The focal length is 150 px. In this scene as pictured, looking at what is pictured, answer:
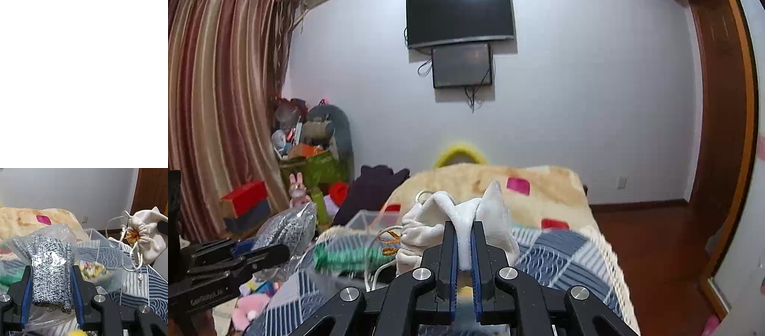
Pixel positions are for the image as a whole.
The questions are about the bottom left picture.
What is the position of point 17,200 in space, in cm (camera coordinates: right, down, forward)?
(-69.8, -54.0, 140.0)

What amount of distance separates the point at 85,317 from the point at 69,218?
0.914 m

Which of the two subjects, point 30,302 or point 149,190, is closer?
point 30,302

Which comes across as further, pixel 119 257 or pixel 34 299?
pixel 119 257

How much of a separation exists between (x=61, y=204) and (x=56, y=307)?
5.763 feet

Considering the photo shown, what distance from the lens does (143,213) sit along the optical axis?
20.7cm

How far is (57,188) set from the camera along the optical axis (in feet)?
5.214

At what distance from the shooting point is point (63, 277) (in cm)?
10.6

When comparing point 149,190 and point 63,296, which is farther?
point 149,190

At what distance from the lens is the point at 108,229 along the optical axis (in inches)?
96.62

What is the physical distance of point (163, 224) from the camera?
0.195 metres

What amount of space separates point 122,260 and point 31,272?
0.253 m

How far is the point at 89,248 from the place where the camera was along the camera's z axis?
1.409ft

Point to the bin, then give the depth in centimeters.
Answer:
(98,237), 38.0 centimeters

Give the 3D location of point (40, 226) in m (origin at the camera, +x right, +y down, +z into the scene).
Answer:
(-0.220, -0.129, 0.734)

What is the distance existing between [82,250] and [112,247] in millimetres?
113

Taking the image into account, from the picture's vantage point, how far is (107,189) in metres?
2.012

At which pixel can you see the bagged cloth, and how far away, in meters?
[50,269], 0.106 meters

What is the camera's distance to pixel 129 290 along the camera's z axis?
1.095 ft
